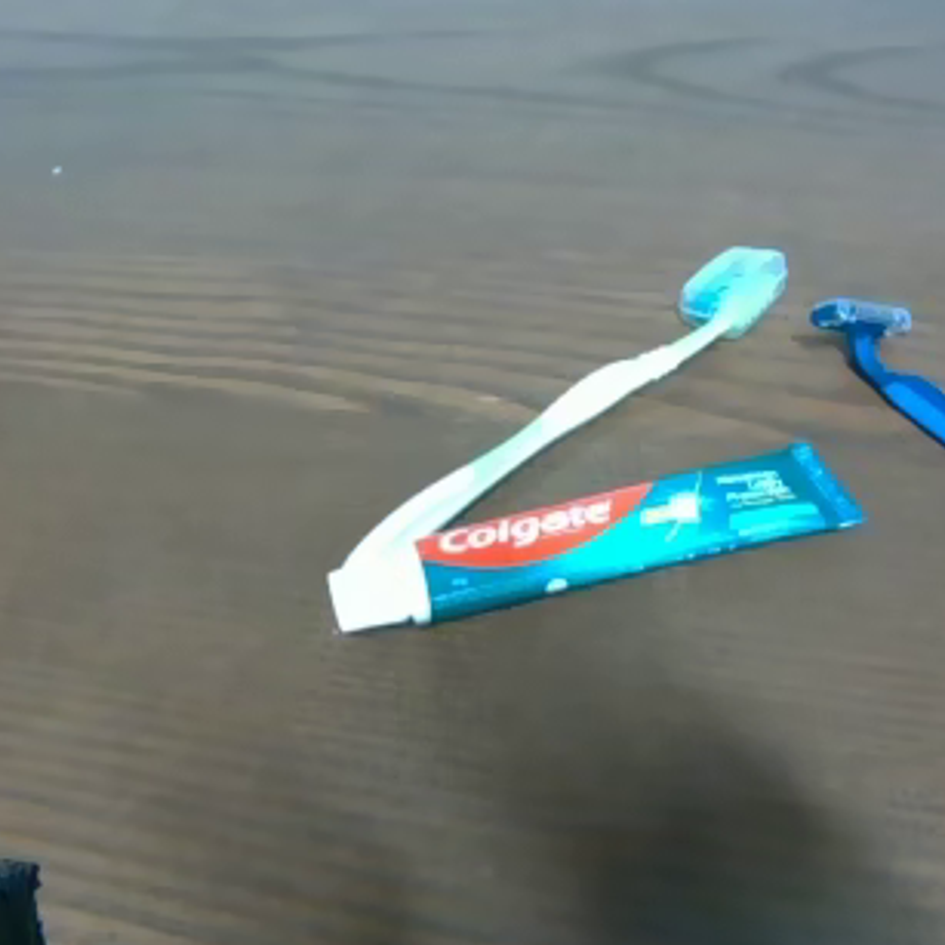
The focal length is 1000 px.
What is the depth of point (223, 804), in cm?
23.5
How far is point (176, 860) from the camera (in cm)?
22.7
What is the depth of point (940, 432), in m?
0.298
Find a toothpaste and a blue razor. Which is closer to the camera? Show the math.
Toothpaste: pixel (700, 512), depth ≈ 27.0 cm
Blue razor: pixel (866, 321), depth ≈ 32.4 cm
Comparison: 27.0 < 32.4
Closer: toothpaste
